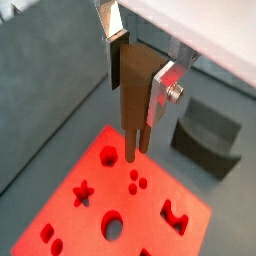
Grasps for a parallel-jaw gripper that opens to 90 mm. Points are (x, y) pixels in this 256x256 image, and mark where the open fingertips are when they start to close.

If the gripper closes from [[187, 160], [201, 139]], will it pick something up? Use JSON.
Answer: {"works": true}

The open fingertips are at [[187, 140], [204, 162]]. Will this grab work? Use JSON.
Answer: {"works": false, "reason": "finger_hits_object"}

